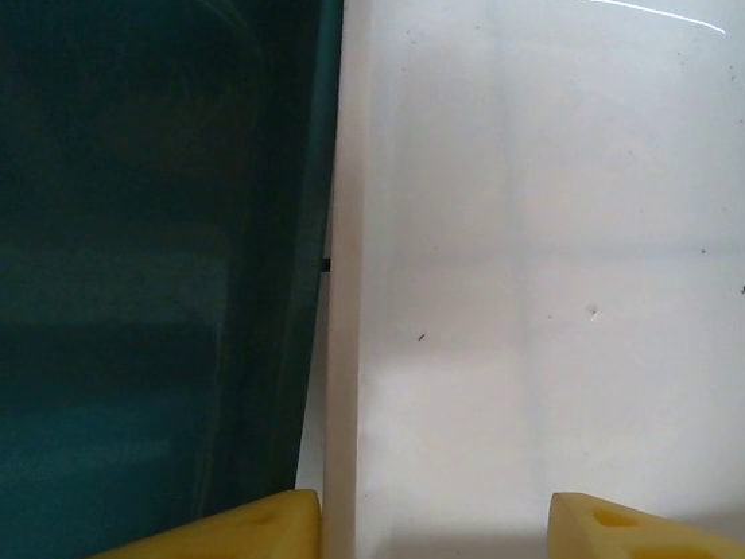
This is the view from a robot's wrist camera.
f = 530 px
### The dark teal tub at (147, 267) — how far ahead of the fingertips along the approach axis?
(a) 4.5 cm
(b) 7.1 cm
(b) 7.1 cm

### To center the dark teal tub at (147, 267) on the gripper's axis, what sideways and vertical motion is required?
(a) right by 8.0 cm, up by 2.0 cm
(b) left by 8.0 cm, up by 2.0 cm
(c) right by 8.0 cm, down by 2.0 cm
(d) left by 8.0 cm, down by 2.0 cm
(b) left by 8.0 cm, up by 2.0 cm

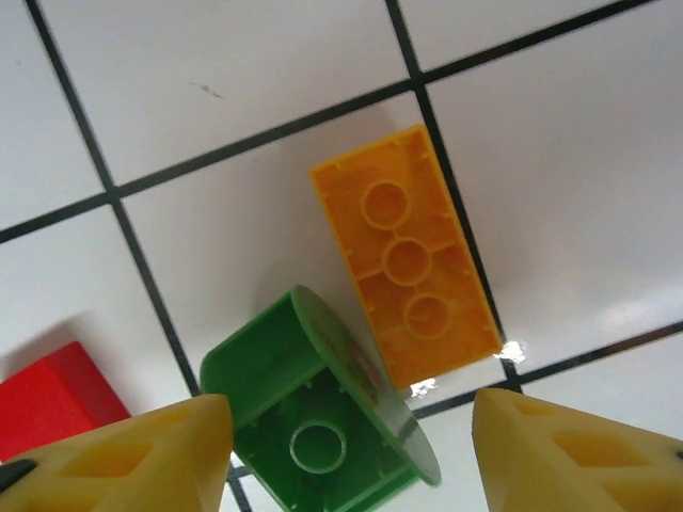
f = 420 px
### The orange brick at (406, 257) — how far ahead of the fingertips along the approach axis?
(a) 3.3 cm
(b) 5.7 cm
(a) 3.3 cm

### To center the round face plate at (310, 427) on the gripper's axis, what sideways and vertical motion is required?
Left by 0.9 cm, down by 0.6 cm

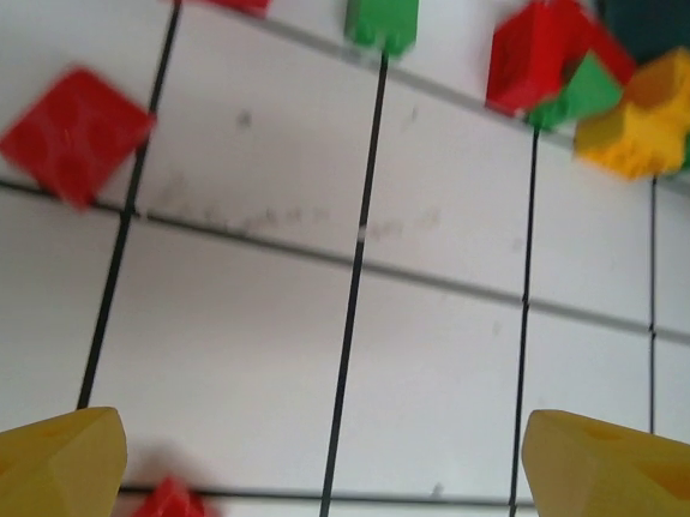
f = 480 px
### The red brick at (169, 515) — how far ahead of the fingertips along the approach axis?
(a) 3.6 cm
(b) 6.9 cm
(a) 3.6 cm

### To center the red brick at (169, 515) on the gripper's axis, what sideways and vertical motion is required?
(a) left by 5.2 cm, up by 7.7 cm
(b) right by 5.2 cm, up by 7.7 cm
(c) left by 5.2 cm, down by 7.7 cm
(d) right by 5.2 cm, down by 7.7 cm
(c) left by 5.2 cm, down by 7.7 cm

